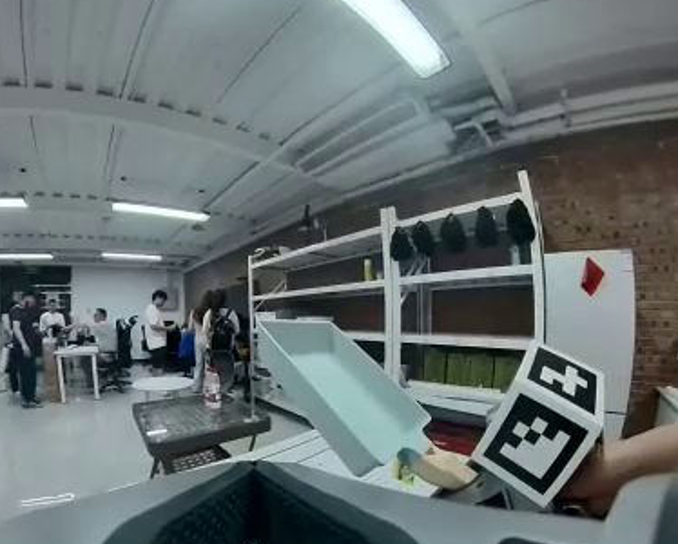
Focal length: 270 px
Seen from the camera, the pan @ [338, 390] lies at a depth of 1.1ft.
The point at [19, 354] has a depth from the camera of 6.2ft.
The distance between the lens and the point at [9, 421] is 4.3ft.
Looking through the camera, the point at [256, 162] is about 9.8ft away.
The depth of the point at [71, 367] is 11.1ft.
